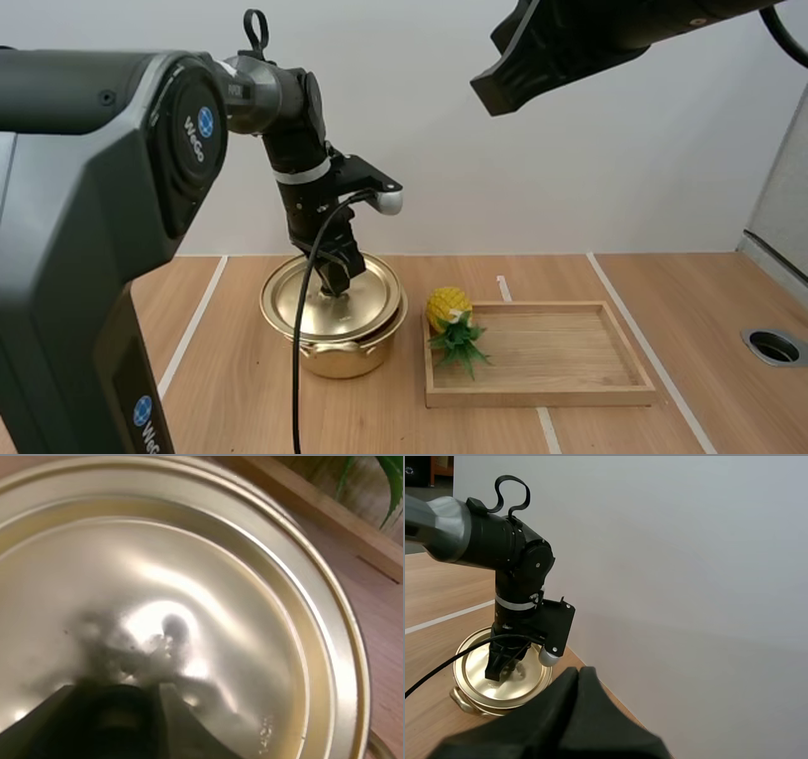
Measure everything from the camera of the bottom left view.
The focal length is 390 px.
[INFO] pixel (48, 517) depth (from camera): 13 centimeters
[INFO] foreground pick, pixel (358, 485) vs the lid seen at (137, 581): The lid seen at (137, 581)
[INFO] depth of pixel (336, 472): 21 centimeters
